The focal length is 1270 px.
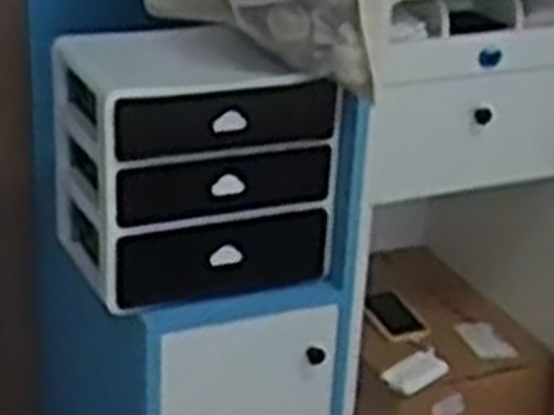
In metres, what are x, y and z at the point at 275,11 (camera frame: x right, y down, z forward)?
(-0.002, -0.255, 1.684)

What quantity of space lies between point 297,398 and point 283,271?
0.21 meters

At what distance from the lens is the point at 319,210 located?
179.9 centimetres

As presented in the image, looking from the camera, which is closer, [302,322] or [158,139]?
[158,139]

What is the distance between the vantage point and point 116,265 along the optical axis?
1732mm

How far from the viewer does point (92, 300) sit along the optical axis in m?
1.85

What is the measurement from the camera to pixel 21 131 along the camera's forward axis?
2111 millimetres

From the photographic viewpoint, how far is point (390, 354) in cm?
213.6

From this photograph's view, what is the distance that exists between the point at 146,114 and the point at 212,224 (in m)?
0.20

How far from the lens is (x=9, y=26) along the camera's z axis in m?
2.07

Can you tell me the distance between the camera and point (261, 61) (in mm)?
1722

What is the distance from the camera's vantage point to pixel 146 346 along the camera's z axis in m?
1.78

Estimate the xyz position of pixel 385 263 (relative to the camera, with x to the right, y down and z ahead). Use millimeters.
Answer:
(219, 113, 2575)

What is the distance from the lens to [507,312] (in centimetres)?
240.2

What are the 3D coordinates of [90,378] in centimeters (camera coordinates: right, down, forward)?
(-28.9, 26.5, 196.0)

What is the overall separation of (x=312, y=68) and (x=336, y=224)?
0.817 ft

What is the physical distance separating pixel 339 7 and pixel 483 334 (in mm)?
796

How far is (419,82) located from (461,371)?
487mm

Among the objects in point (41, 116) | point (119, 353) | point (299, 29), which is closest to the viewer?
point (299, 29)

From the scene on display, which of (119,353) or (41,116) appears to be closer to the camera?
(119,353)

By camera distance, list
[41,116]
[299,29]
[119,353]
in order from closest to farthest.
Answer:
[299,29], [119,353], [41,116]

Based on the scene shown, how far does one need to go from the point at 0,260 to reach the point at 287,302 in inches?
24.81

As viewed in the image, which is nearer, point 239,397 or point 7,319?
point 239,397
